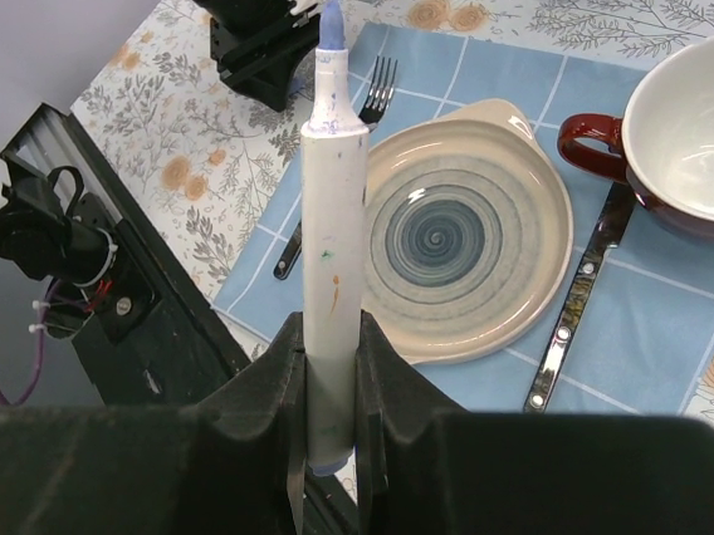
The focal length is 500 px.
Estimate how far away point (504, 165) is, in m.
0.361
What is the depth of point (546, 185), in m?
0.339
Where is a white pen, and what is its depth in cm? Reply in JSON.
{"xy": [332, 204], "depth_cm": 9.2}
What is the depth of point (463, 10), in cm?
43.8
